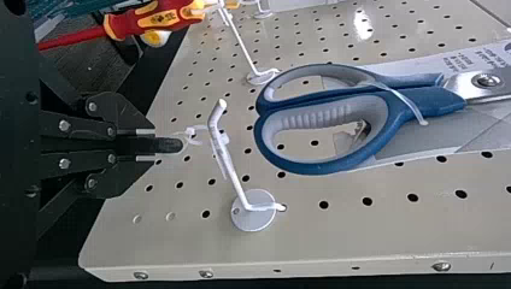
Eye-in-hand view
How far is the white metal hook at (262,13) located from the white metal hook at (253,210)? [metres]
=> 0.348 metres.
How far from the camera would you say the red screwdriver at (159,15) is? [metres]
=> 0.248 metres.
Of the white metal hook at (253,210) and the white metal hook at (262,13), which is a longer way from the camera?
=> The white metal hook at (262,13).
